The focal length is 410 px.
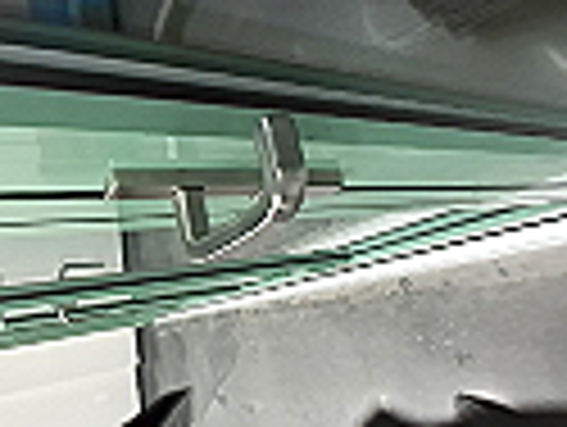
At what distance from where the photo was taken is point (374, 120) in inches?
12.67

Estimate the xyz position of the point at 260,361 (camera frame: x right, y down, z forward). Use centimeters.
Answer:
(-13.3, 85.9, 237.9)

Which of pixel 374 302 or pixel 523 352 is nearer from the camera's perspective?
pixel 523 352

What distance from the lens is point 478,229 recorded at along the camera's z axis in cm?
118.6

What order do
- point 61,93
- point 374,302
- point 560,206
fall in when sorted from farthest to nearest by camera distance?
point 374,302 > point 560,206 > point 61,93

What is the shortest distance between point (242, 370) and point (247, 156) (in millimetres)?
2533

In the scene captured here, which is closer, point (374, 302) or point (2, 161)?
point (2, 161)

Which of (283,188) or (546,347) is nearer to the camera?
(283,188)

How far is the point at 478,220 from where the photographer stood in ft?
3.74

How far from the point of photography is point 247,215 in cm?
23.5

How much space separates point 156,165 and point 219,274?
3.430ft

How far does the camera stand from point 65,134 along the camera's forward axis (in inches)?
7.81

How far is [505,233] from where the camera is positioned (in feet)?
3.80

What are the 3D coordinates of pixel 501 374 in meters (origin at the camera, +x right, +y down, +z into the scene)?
(0.611, 0.454, 1.178)

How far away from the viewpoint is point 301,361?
79.67 inches

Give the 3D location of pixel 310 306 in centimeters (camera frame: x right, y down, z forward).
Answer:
(12.7, 43.9, 193.9)

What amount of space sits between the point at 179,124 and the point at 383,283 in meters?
1.42

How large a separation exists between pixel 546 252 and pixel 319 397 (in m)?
1.23

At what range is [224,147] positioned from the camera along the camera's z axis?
25.6 cm

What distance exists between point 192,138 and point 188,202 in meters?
0.07

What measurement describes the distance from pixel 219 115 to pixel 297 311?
187.9cm

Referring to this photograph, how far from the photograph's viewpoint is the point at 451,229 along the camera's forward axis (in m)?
1.22

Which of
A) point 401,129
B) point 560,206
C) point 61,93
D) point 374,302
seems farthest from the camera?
point 374,302
